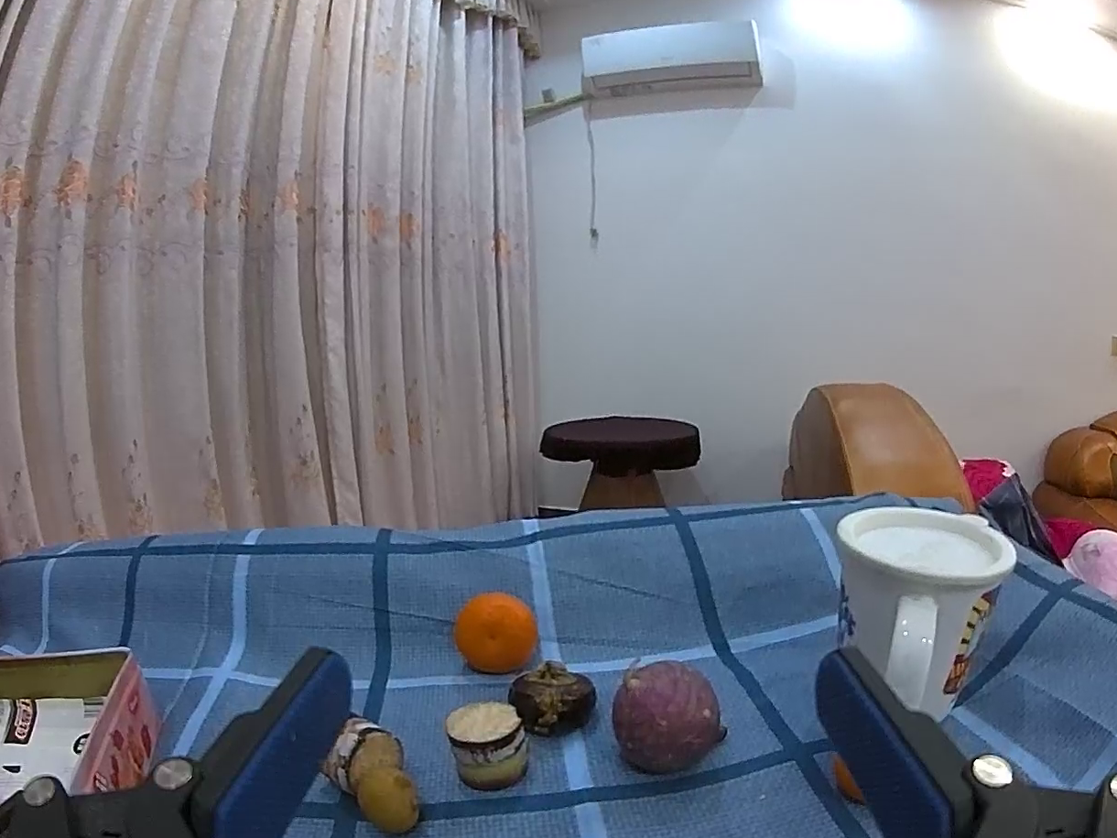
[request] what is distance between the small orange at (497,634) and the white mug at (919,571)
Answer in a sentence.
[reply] I get 8.7 inches.
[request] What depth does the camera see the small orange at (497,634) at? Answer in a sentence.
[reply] The camera is 12.1 inches from the small orange at (497,634).
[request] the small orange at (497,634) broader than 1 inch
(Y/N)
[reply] Y
